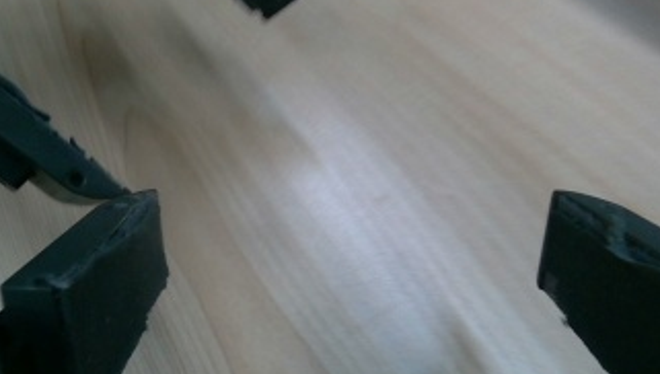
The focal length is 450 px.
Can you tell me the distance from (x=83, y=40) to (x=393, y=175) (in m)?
0.186

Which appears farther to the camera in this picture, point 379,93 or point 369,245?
point 379,93

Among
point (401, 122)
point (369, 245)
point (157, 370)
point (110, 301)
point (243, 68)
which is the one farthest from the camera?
point (243, 68)

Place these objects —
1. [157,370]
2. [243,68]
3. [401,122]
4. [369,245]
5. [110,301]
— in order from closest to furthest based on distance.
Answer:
[110,301]
[157,370]
[369,245]
[401,122]
[243,68]

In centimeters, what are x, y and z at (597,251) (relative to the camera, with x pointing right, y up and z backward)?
(4.6, -1.1, -7.8)

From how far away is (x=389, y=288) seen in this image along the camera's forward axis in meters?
0.156

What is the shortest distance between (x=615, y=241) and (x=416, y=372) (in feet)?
0.275

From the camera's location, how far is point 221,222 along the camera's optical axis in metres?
0.173

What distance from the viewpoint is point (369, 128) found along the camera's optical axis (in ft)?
0.639

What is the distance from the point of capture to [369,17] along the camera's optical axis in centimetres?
23.5

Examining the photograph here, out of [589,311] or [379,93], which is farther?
[379,93]

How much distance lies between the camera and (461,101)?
0.657 ft

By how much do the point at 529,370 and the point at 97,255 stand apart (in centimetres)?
13.0

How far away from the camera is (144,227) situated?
8.3 cm

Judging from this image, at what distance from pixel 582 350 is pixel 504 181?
65mm

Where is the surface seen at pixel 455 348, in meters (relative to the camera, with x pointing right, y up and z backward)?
(0.040, -0.052, -0.144)

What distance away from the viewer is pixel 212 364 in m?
0.144

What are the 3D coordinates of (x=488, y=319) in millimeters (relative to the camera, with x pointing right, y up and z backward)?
(52, -44, -148)

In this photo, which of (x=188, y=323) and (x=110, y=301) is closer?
(x=110, y=301)

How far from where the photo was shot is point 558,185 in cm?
17.5

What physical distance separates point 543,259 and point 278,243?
9.7cm

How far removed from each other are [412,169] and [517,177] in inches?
1.60

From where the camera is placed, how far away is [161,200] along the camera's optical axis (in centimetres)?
18.0
